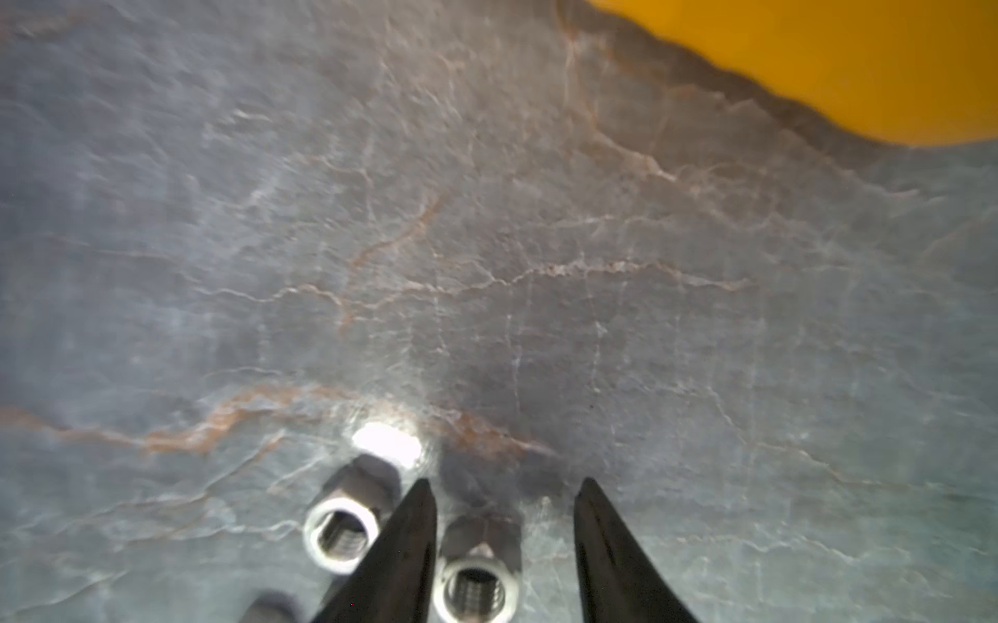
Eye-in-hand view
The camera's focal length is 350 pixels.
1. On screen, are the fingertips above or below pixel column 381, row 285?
below
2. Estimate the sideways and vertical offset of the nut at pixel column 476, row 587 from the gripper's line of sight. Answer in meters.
0.008 to the left / 0.026 down
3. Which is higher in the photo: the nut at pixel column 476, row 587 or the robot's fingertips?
the robot's fingertips
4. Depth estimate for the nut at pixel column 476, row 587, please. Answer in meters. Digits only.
0.101
